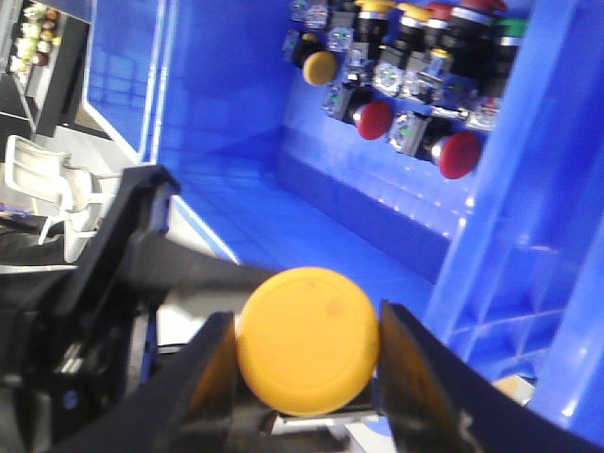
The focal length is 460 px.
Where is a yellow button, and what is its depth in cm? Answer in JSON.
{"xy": [307, 329], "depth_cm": 10.8}
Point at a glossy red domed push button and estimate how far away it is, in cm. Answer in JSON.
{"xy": [458, 159], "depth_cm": 36.7}
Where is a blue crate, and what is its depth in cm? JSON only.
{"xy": [489, 254], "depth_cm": 19.3}
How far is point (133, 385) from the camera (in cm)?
17.2
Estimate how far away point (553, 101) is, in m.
0.172
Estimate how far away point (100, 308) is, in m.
0.166
